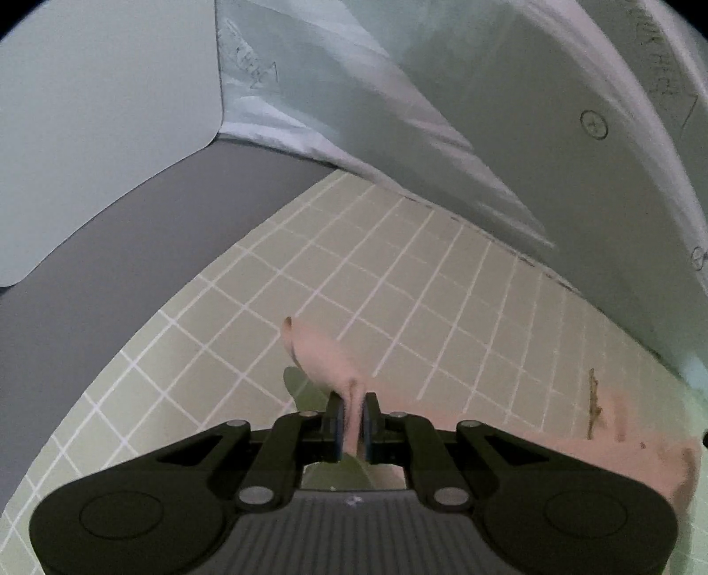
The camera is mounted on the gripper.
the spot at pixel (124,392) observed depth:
19 cm
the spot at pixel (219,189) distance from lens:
33 cm
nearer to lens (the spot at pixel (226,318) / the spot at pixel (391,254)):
the spot at pixel (226,318)
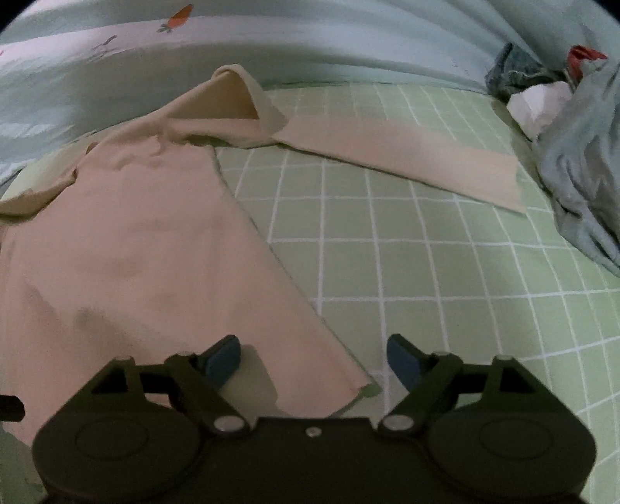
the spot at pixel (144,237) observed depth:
22 cm
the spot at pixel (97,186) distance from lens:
27 cm
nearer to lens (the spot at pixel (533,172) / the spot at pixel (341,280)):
the spot at pixel (341,280)
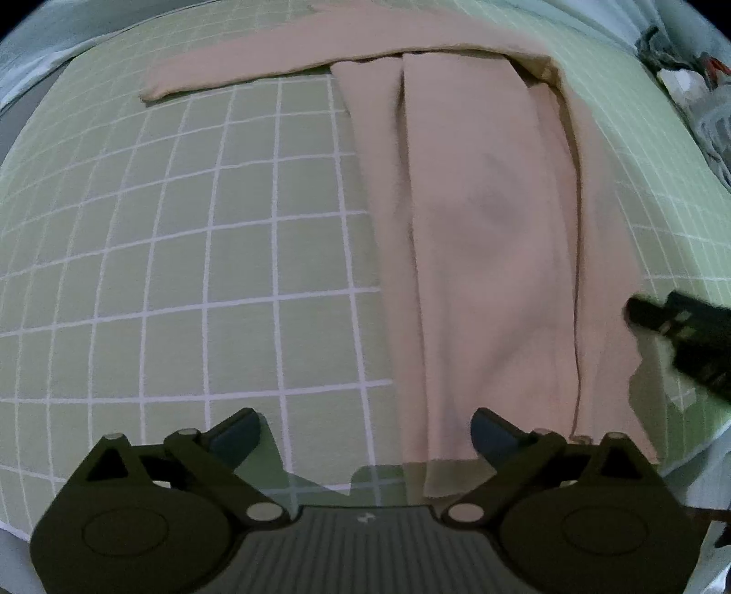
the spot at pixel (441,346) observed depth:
15 cm
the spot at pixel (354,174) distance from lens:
19 cm
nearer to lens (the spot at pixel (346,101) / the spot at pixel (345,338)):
the spot at pixel (345,338)
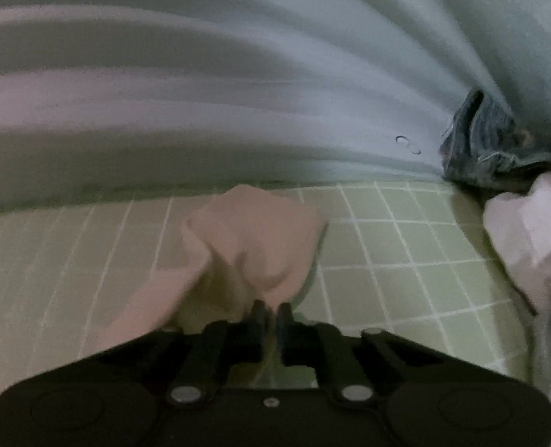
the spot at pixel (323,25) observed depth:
20 cm
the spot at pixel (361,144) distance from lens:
25 cm
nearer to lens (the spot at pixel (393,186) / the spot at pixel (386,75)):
the spot at pixel (386,75)
